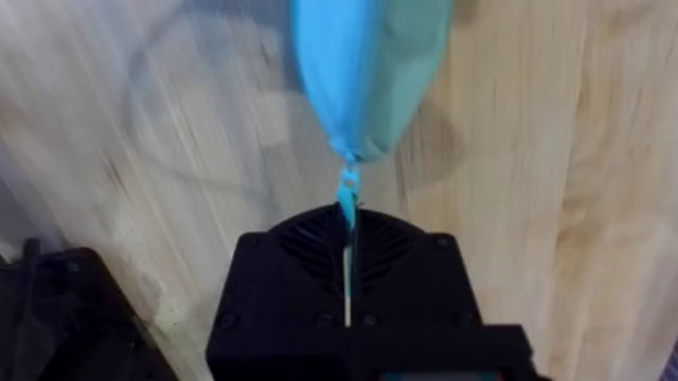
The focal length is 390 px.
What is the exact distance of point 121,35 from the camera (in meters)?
0.24

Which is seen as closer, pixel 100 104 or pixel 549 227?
pixel 100 104

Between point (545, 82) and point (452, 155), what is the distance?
8.0 centimetres

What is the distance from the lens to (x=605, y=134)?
0.30 m

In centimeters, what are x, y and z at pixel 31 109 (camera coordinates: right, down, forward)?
(-20.6, -5.0, 25.5)

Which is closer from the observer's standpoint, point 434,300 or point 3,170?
point 434,300

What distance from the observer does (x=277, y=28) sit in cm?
24.1

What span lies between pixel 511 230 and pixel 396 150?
13.3cm

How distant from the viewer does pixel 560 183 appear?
1.034ft

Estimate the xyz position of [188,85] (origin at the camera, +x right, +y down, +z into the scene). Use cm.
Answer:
(-10.2, -6.6, 25.4)

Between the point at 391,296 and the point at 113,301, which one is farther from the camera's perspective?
the point at 113,301

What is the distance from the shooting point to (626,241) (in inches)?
13.96

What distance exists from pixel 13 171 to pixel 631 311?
0.57m

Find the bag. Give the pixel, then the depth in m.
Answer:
(366, 74), 0.189 m

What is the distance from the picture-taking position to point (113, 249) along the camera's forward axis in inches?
12.54

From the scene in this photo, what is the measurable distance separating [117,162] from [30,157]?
58 mm

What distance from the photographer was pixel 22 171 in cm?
27.7

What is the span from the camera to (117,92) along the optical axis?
0.25 meters
